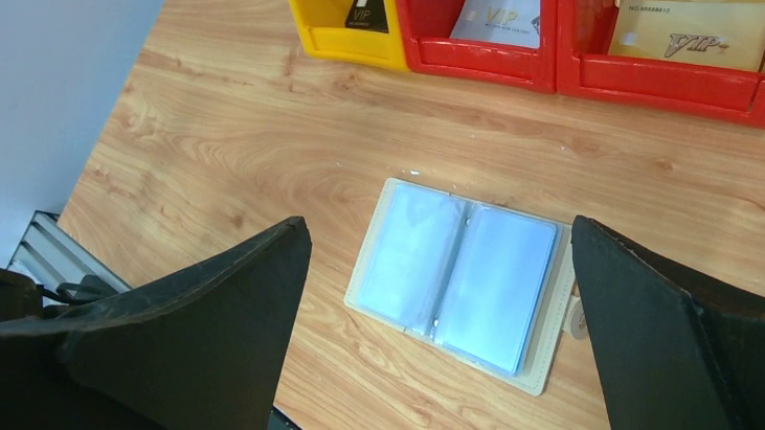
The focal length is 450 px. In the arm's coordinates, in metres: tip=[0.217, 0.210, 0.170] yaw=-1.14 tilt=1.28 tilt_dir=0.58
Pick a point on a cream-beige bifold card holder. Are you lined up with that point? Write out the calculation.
Cream-beige bifold card holder: at (460, 284)
Where the gripper would land if lowered straight down: (546, 285)
Gap right in the image ≈ -0.057 m
Gap up in the image ≈ 0.004 m
Image right, in the arm's axes = (cos(yaw), sin(yaw)) = (cos(-1.14), sin(-1.14)) = (0.418, -0.909)
Image up, in the arm's axes = (-sin(yaw), cos(yaw)) = (0.909, 0.418)
Move = gap right · image right + gap up · image up = -0.057 · (0.418, -0.909) + 0.004 · (0.909, 0.418) = (-0.020, 0.053) m
Goal = tip + move = (0.217, 0.210) + (-0.020, 0.053) = (0.197, 0.263) m
Length of the move = √((-0.020)² + 0.053²) = 0.057 m
Lined up (within 0.02 m)? 0.057 ≥ 0.02, so no
